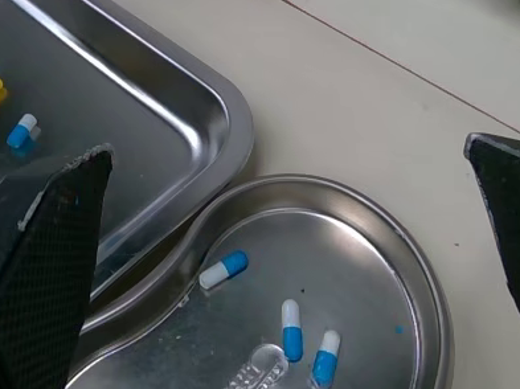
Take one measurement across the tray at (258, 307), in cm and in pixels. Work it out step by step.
Physical span ≈ 12.5 cm
Endpoints: (110, 307), (446, 307)
Span in pixels = 446 − 110 = 336 px
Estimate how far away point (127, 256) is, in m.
0.20
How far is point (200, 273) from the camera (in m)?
0.21
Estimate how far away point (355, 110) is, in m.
0.28
